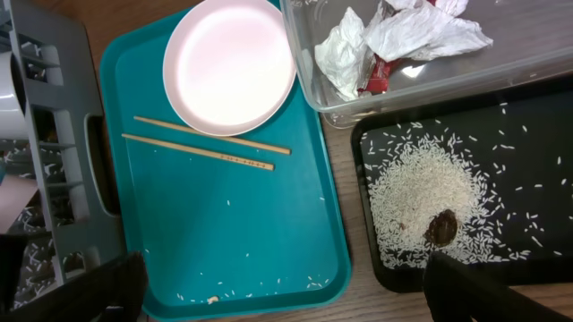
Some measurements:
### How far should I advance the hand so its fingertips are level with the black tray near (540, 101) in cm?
22.9 cm

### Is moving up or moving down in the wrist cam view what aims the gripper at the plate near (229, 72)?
up

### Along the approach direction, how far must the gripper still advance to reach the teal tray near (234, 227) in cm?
24.1 cm

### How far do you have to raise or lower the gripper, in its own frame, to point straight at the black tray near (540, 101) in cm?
up 0.2 cm

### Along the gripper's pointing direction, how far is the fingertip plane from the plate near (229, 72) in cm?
33.3 cm

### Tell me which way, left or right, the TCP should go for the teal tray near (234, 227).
left

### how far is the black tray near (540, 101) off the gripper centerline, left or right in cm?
right 26.6 cm

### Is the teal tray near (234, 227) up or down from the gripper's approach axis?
down

